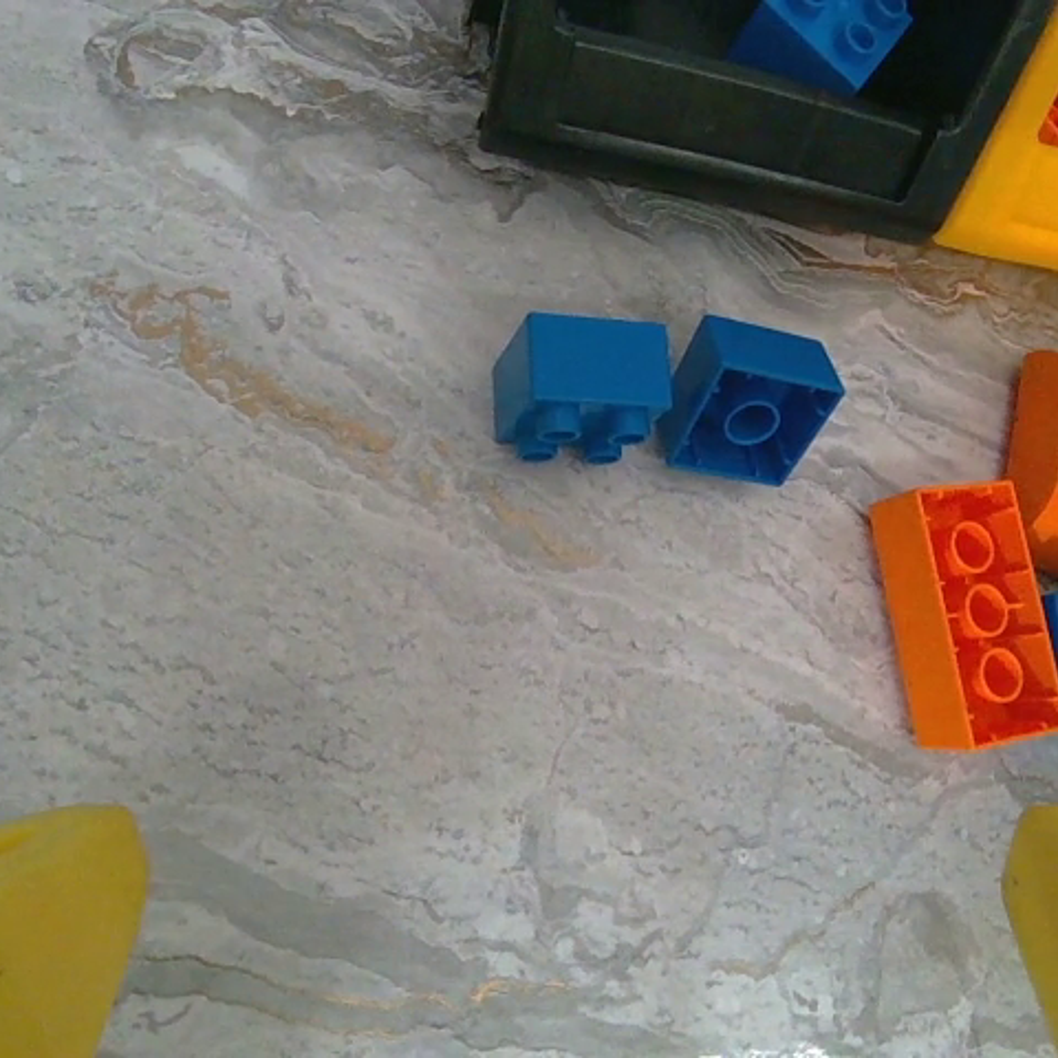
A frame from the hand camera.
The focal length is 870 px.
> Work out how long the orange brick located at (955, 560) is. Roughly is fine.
6 cm
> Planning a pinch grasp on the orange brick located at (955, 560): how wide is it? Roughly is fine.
4 cm
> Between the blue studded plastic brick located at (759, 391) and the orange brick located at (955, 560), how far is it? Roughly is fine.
7 cm
